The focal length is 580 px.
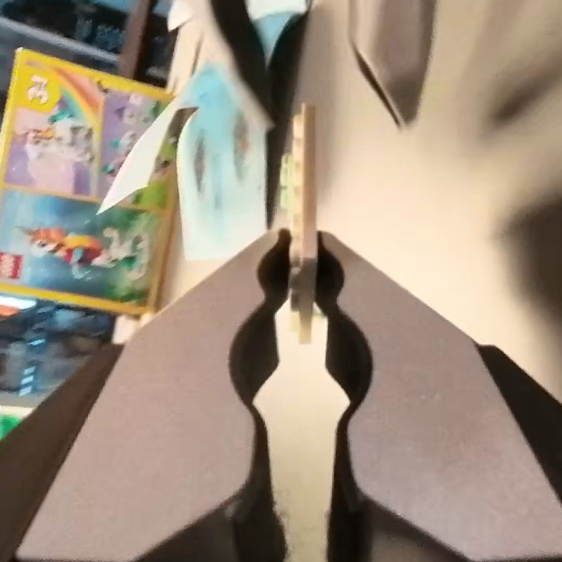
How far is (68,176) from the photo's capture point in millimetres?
480

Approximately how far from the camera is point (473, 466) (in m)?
0.073

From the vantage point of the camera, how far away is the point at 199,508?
0.069 metres

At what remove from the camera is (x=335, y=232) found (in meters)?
0.212

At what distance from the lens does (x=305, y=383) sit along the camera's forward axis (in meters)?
0.212

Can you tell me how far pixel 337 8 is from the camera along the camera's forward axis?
252mm

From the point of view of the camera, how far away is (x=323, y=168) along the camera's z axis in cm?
23.3
